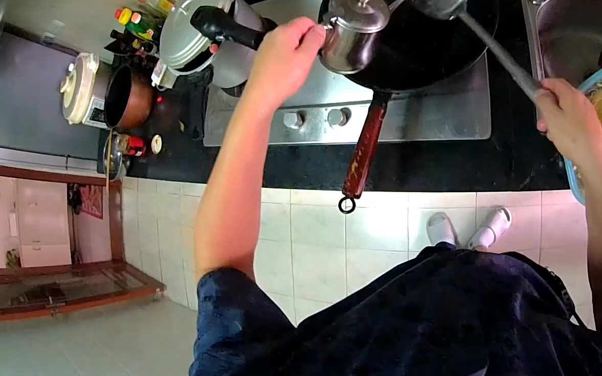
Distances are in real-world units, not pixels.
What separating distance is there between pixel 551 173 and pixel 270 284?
56.72 inches

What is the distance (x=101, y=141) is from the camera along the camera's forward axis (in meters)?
1.301

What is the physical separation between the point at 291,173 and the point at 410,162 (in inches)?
11.23

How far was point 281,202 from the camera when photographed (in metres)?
1.642

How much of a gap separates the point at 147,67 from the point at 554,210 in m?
1.719

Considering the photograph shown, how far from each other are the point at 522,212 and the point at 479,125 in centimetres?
79.2

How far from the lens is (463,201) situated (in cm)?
121.8

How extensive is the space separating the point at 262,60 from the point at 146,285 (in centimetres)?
237.9

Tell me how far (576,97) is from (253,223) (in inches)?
16.06

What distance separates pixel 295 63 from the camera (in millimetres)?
344

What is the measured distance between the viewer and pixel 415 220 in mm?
1298

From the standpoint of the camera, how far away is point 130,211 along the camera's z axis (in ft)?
7.740

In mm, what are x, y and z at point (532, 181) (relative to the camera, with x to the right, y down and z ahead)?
(451, -2, 501)

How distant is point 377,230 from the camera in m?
1.387

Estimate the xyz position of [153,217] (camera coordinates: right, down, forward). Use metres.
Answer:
(-1.132, 0.242, 2.188)

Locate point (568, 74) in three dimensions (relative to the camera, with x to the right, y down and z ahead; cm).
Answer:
(70.7, -30.0, 57.8)

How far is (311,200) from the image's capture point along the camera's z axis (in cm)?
156.0

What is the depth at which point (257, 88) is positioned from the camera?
0.343m
